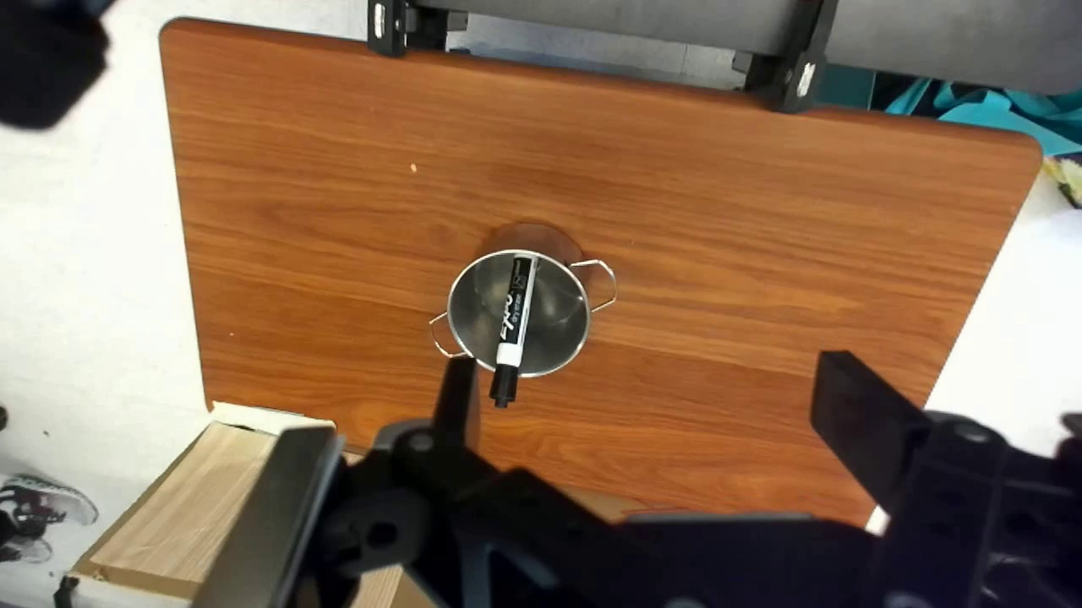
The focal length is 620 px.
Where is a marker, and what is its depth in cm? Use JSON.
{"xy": [524, 264], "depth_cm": 42.7}
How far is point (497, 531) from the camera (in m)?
0.088
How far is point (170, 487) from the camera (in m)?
0.571
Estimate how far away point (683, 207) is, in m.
0.429
